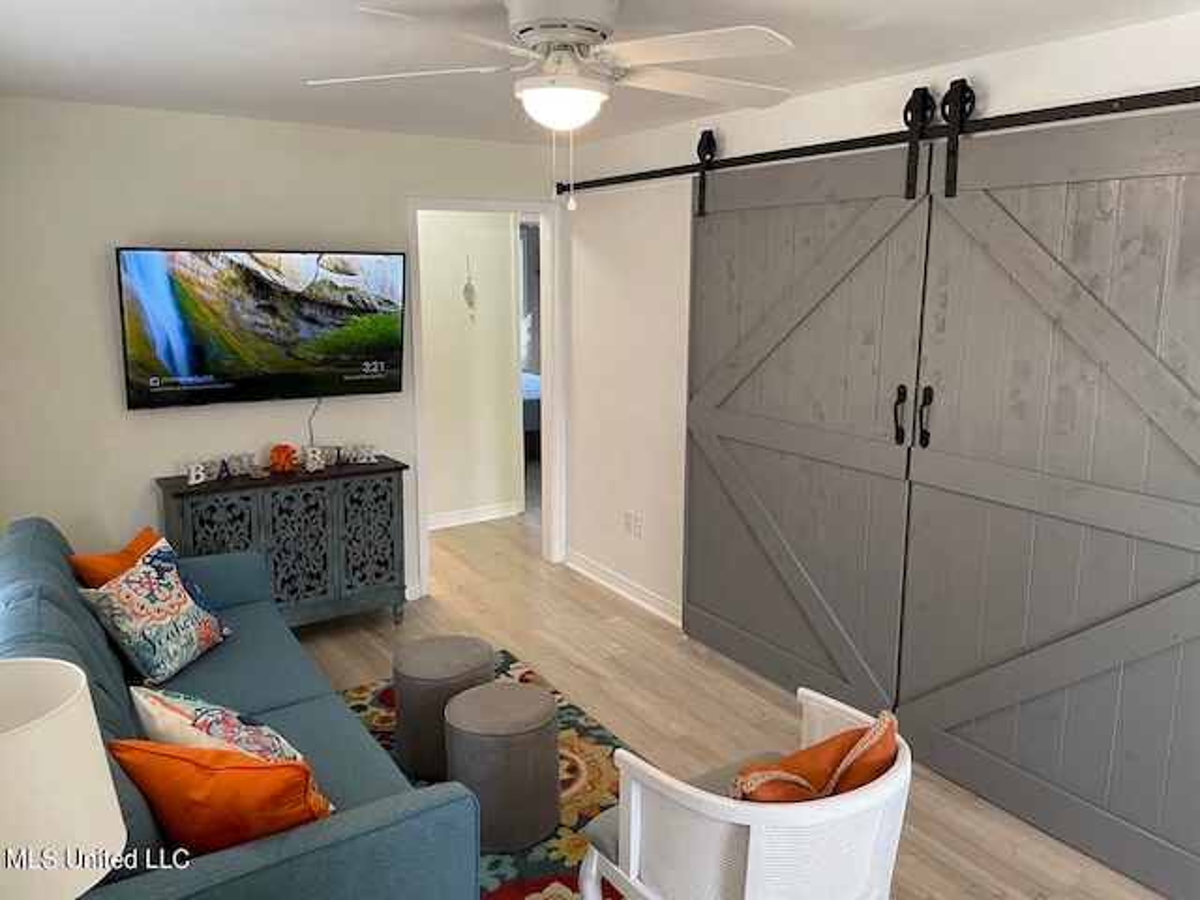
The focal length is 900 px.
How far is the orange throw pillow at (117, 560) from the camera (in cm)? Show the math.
Opposite edges: (74, 572), (160, 539)
Physical size ~ 32.5 cm
Size in the image = sqrt((160 - 74)**2 + (572 - 539)**2) = 92 px
Depth = focal length * physical size / size in the image = 900 * 32.5 / 92 = 317.9 cm
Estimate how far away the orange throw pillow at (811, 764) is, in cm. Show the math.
Opposite edges: (730, 796), (898, 731)
Physical size ~ 35.9 cm
Size in the image = sqrt((898 - 730)**2 + (796 - 731)**2) = 180 px
Depth = focal length * physical size / size in the image = 900 * 35.9 / 180 = 179.5 cm
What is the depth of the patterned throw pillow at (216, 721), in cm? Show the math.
Opposite edges: (140, 721), (300, 752)
Physical size ~ 36.5 cm
Size in the image = sqrt((300 - 140)**2 + (752 - 721)**2) = 163 px
Depth = focal length * physical size / size in the image = 900 * 36.5 / 163 = 201.5 cm
